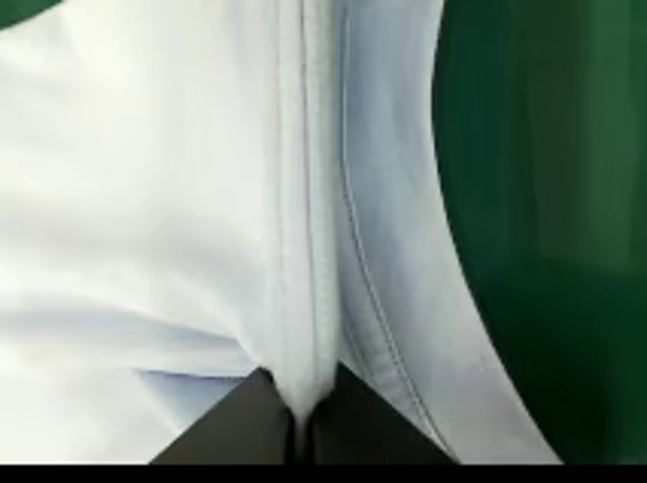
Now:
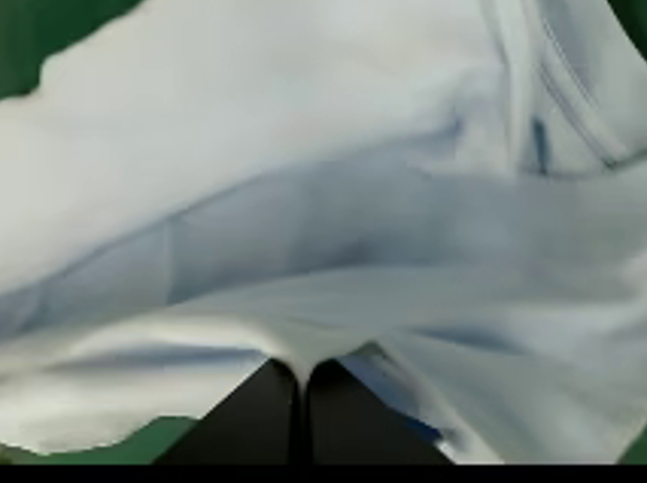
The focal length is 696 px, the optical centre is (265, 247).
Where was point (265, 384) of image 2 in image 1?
on the gripper
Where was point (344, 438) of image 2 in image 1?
on the gripper
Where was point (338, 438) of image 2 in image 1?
on the gripper
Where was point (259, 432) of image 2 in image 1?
on the gripper
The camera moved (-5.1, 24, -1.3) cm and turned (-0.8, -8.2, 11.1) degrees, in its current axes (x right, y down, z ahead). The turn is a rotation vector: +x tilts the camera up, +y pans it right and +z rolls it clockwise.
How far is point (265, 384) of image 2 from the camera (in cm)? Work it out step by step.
Match in image 1: it moves with the camera, so can't triangulate
Depth by eye ≈ 13.8 cm
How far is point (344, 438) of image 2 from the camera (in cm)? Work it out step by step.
Match in image 1: it moves with the camera, so can't triangulate
Depth by eye ≈ 11.4 cm
